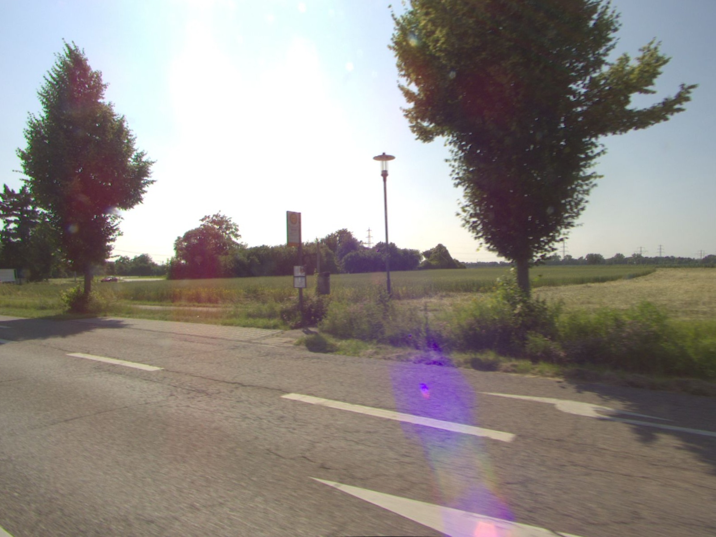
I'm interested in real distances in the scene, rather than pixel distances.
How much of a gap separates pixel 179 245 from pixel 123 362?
240 feet

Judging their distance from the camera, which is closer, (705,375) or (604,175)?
(705,375)

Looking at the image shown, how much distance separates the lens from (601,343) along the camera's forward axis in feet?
26.5

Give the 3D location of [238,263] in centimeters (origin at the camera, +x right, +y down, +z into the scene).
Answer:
(-2019, -80, 7655)

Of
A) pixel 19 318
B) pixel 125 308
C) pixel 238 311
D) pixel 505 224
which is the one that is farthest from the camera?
pixel 125 308

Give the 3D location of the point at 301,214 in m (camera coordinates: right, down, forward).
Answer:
(-1.69, -1.57, 13.50)

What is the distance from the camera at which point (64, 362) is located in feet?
27.4

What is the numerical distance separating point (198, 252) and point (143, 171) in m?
50.9

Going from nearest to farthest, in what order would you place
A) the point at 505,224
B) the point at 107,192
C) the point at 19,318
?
1. the point at 505,224
2. the point at 19,318
3. the point at 107,192

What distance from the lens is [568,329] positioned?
940cm

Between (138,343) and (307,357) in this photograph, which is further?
(138,343)

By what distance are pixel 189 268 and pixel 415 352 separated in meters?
66.5

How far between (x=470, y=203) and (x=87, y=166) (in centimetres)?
1815

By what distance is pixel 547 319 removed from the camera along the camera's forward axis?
29.7 ft

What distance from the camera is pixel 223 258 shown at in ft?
256

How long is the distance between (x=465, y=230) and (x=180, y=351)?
665cm

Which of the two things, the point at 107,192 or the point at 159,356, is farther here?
the point at 107,192

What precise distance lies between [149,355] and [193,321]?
6.73m

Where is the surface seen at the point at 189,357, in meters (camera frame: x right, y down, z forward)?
(-3.30, 1.69, 8.86)

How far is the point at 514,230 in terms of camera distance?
929 centimetres

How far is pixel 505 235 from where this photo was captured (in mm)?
9213

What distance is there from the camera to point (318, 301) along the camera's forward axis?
45.3 feet

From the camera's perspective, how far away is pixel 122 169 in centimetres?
2040
